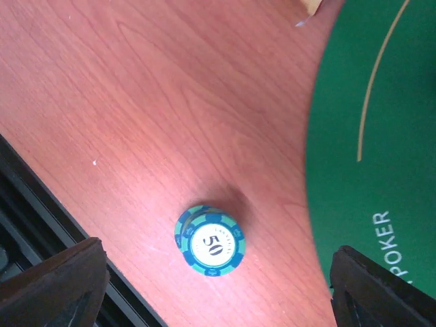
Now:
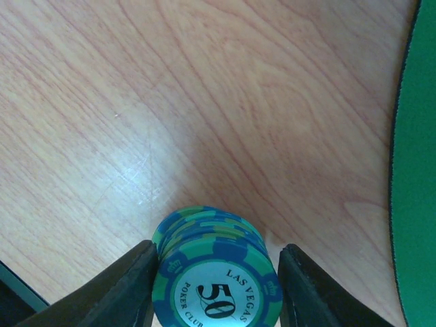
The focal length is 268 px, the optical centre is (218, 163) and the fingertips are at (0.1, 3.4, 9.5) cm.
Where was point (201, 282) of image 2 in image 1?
[203, 237]
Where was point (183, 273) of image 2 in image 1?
[194, 234]
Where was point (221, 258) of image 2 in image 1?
[210, 222]
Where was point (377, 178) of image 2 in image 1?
[299, 191]
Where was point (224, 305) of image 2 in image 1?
[217, 247]
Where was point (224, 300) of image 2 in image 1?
[216, 244]
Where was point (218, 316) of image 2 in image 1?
[216, 253]
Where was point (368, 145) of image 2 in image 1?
[293, 174]
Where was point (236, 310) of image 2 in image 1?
[223, 248]
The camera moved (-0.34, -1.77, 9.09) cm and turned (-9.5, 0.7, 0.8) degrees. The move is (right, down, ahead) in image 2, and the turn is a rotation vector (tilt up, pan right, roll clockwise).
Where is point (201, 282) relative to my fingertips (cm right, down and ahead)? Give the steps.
In image 1: (203, 237)
Lens distortion: small
Without the rotation = (203, 237) rotated by (9.5, -0.7, -0.8) degrees = (201, 191)
Shift in y = 191 - 282 = -91 px
Pixels from centre = 191 - 163 = 28 px
Depth = (focal length * move down - pixels from centre * move ahead) / shift = (268 * (-1.77) - 28 * 9.09) / (-91) = (-474.36 - 254.52) / (-91) = -728.88 / (-91) = 8.0 cm
Right of the camera = (x - centre x) * depth / focal length = (201 - 218) * 8.0 / 268 = -0.5 cm
Down from the camera = (y - centre y) * depth / focal length = (282 - 163) * 8.0 / 268 = 3.6 cm
Offset = (right, down, depth) - fingertips = (-0.5, 3.6, 8.0) - (0.1, 3.4, 9.5) = (-0.6, 0.2, -1.5) cm
Between the fingers? yes
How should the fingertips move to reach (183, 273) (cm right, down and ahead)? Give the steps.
In image 1: (194, 234)
Lens distortion: small
Without the rotation = (194, 234) rotated by (9.5, -0.7, -0.8) degrees = (192, 188)
Shift in y = 188 - 273 = -85 px
Pixels from centre = 188 - 163 = 25 px
Depth = (focal length * move down - pixels from centre * move ahead) / shift = (268 * (-1.77) - 25 * 9.09) / (-85) = (-474.36 - 227.25) / (-85) = -701.61 / (-85) = 8.3 cm
Right of the camera = (x - centre x) * depth / focal length = (183 - 218) * 8.3 / 268 = -1.1 cm
Down from the camera = (y - centre y) * depth / focal length = (273 - 163) * 8.3 / 268 = 3.4 cm
Offset = (right, down, depth) - fingertips = (-1.1, 3.4, 8.3) - (0.1, 3.4, 9.5) = (-1.2, 0.0, -1.2) cm
Between the fingers? yes
